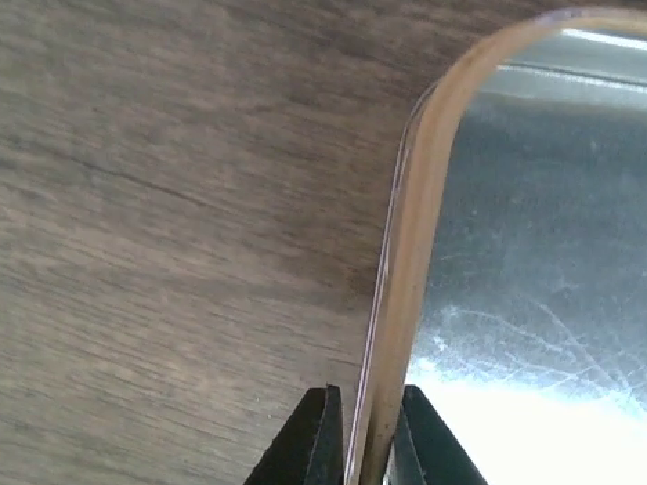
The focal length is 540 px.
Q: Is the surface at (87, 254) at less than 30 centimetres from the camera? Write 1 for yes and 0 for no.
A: 1
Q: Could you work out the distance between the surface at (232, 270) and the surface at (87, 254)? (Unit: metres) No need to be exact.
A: From the surface at (232, 270) to the surface at (87, 254) it is 0.04 metres.
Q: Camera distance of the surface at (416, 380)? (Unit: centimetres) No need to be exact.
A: The distance from the camera to the surface at (416, 380) is 13 centimetres.
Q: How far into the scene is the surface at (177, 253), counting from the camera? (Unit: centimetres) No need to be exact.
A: The surface at (177, 253) is at a depth of 13 centimetres.
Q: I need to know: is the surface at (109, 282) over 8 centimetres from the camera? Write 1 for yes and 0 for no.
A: 1
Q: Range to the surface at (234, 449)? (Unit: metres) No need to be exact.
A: From where the picture was taken, the surface at (234, 449) is about 0.14 metres away.
